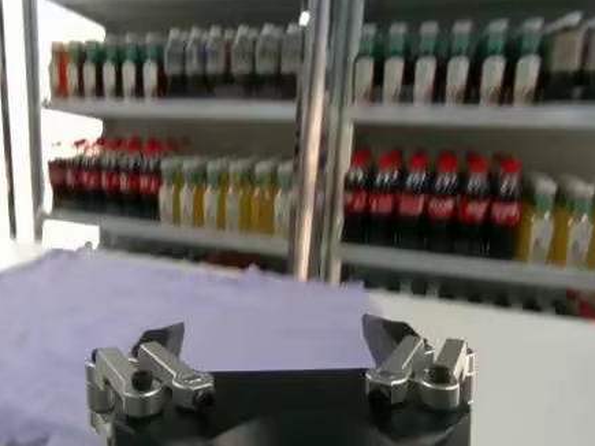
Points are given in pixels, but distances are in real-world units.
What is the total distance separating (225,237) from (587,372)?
61.4cm

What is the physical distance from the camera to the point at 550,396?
33.0 centimetres

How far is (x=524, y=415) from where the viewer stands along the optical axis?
12.20 inches

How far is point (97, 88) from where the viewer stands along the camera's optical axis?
985 mm

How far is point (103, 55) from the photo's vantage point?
965 mm

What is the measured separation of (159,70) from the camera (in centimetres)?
94.0

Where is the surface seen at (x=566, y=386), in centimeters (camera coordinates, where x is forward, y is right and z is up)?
(34.2, 19.6, -12.0)

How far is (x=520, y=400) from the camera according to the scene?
325mm

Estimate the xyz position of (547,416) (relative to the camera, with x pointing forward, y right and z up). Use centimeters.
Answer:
(31.0, 16.6, -12.9)

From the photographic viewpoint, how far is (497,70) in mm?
752

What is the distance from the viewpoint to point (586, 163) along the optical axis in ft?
3.129

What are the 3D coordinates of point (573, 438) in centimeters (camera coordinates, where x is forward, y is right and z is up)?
(29.3, 17.3, -13.5)

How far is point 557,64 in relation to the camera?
75.1cm

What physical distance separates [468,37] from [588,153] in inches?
15.29
